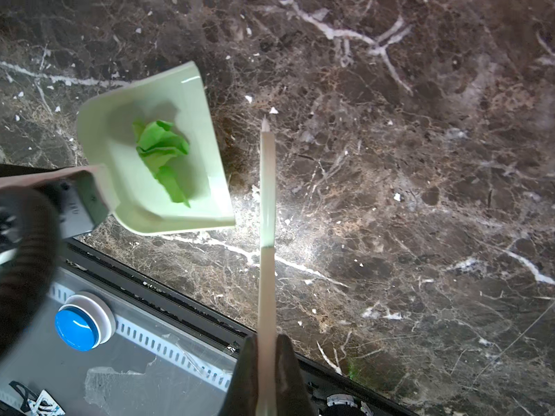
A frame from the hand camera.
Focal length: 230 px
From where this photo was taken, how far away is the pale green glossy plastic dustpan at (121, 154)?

Approximately 22.5 cm.

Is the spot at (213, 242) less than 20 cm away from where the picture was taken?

No.

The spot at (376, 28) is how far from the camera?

Approximately 21.2 cm.

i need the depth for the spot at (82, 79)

Approximately 26.2 cm.

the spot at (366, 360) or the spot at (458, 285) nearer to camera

The spot at (458, 285).

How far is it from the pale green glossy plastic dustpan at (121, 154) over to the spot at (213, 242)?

Approximately 13.5 cm.

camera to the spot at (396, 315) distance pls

Approximately 27.8 cm.

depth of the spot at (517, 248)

Approximately 24.0 cm.

